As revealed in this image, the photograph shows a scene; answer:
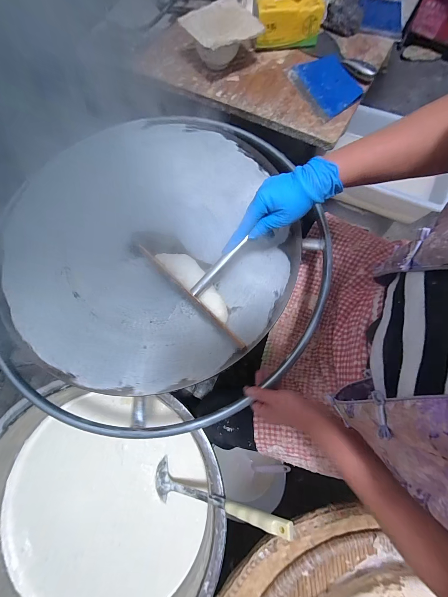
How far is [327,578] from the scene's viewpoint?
430 millimetres

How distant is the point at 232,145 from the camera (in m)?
0.56

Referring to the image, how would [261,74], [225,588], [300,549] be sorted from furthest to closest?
1. [261,74]
2. [300,549]
3. [225,588]

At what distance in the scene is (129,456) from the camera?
0.58 metres

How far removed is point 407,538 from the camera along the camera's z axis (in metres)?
0.26

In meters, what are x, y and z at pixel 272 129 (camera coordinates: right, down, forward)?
(0.113, -0.395, 0.628)

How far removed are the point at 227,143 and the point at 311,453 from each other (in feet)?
2.06

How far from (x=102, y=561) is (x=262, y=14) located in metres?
1.31

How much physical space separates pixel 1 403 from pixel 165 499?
909 millimetres

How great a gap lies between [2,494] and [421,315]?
35.20 inches

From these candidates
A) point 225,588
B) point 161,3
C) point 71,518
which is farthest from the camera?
point 161,3

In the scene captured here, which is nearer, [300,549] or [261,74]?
[300,549]

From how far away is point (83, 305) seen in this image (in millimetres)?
439

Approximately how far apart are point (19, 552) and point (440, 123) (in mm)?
1059

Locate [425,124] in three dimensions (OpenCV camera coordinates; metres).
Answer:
(0.245, -0.211, 0.330)

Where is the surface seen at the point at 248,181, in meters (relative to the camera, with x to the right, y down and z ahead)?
(0.048, -0.233, 0.529)

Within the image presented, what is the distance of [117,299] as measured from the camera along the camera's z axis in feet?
1.45

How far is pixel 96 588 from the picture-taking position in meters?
0.48

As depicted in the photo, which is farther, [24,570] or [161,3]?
[161,3]

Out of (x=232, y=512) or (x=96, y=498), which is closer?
(x=232, y=512)

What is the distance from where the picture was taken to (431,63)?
1.49 metres

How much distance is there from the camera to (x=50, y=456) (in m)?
0.57

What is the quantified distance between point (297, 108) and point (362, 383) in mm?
627
